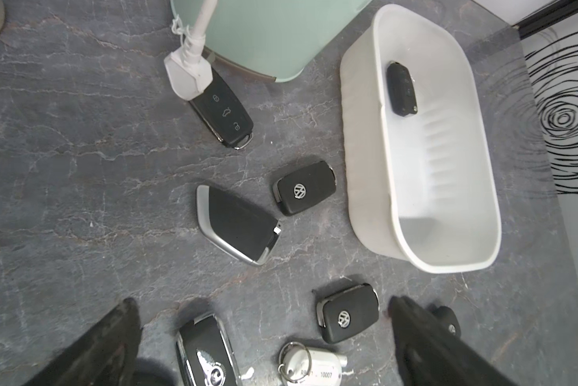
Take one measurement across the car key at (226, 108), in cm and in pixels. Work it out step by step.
True span: about 3.4 cm
Endpoints: (206, 125), (238, 99)
Span in the image = sqrt((238 - 206)^2 + (125 - 99)^2) = 41 px
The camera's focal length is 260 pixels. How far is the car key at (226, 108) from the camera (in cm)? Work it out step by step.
Depth = focal length * true span / span in the image = 260 * 3.4 / 41 = 21.6 cm
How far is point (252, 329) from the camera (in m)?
0.209
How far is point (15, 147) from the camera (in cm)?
16.8
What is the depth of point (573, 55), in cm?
55.4
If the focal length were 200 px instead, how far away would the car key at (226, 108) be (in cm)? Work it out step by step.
Depth = focal length * true span / span in the image = 200 * 3.4 / 41 = 16.6 cm
